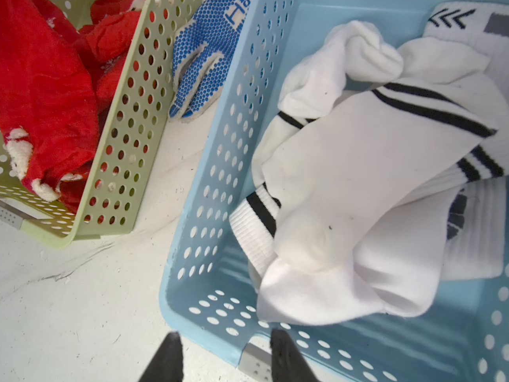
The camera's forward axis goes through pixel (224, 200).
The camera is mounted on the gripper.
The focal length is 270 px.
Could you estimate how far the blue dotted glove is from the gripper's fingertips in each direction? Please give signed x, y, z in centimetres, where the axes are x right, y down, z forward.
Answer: [-1.6, -21.0, 19.2]
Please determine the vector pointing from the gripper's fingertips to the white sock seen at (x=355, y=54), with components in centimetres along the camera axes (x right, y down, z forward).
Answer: [10.0, -14.9, 10.6]
